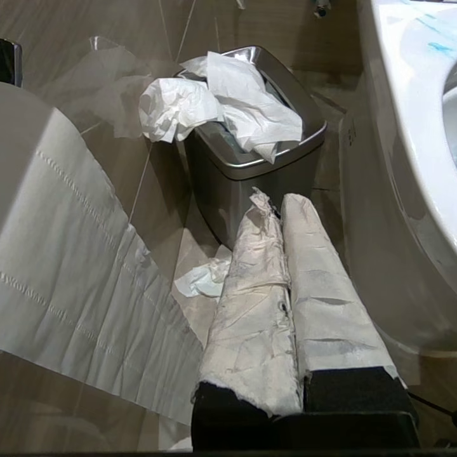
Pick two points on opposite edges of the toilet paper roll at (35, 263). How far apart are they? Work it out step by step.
Actual span ≈ 10.1 cm
Edge pixels: (7, 352), (78, 132)
Span in the image = √((78 - 7)² + (352 - 132)²) = 231 px
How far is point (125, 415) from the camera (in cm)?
56.7
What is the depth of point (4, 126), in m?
0.165
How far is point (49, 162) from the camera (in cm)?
17.6
